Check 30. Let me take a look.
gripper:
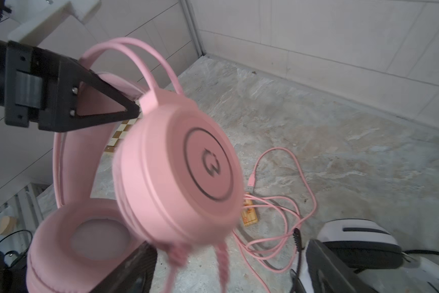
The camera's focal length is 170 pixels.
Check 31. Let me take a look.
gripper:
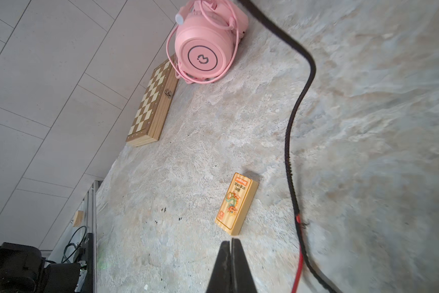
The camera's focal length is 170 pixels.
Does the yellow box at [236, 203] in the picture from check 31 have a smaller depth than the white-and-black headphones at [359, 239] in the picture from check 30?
yes
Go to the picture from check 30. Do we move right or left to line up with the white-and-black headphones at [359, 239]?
right
